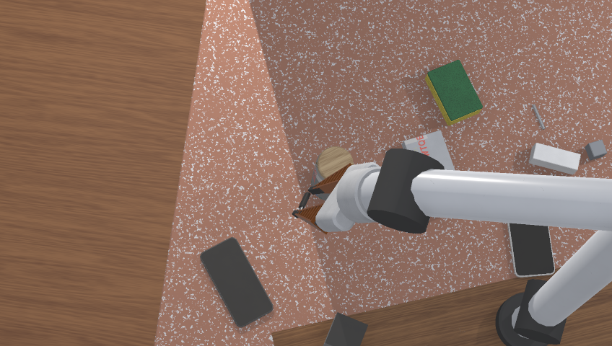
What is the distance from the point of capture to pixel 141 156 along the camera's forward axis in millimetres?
2881

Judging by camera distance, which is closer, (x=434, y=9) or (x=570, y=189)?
(x=570, y=189)

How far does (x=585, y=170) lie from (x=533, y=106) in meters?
0.151

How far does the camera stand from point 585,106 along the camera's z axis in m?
2.291

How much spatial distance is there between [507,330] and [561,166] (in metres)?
0.320

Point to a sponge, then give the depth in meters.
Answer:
(453,92), 2.243 meters

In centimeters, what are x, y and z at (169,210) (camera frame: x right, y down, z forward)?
(-31.5, 8.6, 285.1)

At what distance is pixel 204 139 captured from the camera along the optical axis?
7.309 feet

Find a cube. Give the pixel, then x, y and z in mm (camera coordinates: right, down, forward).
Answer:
[595,150], at (527, -41, 2241)

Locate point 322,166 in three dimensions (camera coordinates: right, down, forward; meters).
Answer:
(0.029, -0.012, 2.083)

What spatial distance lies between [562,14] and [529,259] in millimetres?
484

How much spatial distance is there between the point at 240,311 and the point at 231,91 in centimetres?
40.5

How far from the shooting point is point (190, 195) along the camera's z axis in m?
2.199

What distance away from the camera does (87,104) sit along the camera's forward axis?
2.906m

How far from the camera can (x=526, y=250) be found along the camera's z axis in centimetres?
220.1

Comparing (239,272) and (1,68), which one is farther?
(1,68)

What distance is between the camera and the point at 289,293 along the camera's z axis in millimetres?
2163

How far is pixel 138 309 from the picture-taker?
2.786m

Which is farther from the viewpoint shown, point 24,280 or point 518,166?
point 24,280
